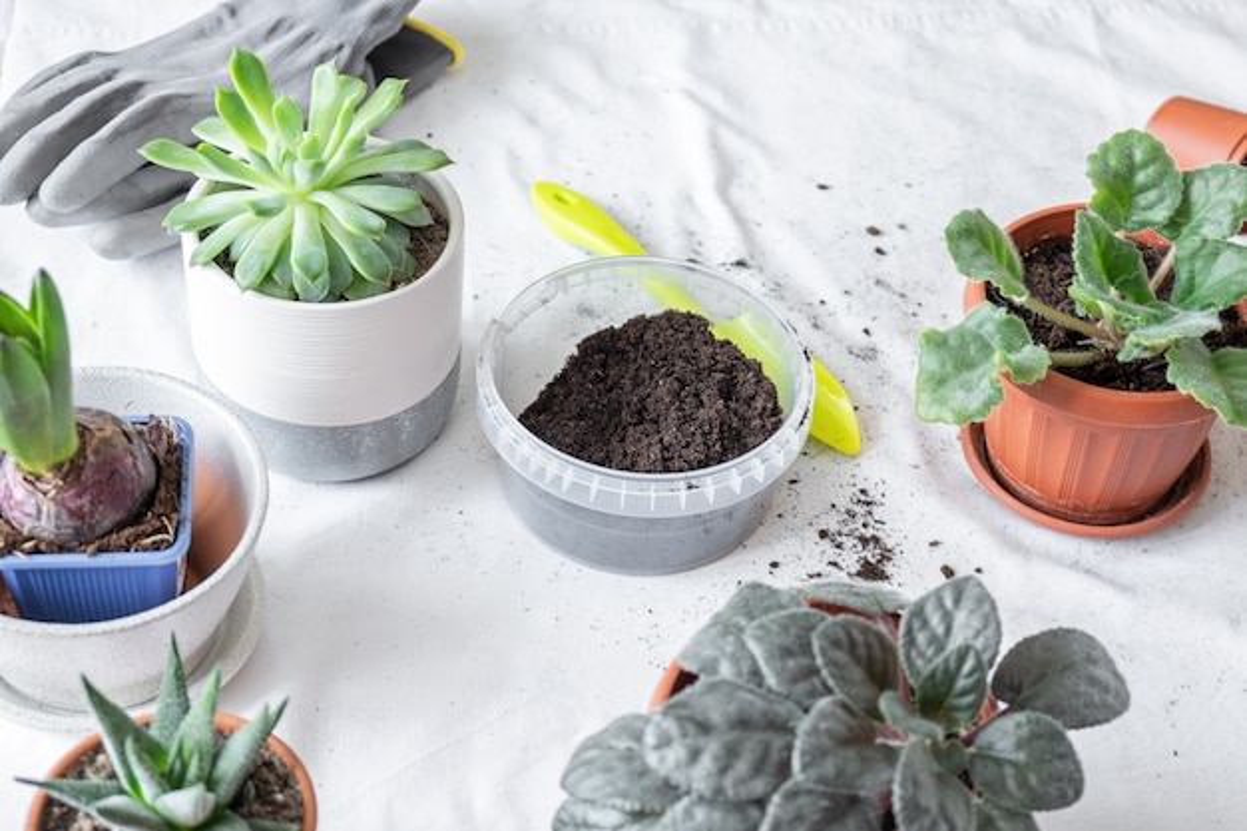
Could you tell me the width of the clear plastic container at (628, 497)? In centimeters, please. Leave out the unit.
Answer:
12.3
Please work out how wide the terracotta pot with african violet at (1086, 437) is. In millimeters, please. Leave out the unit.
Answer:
111
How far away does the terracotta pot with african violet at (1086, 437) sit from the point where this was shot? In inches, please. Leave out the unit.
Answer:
35.9
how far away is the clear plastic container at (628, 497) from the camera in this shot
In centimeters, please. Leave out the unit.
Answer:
90.0
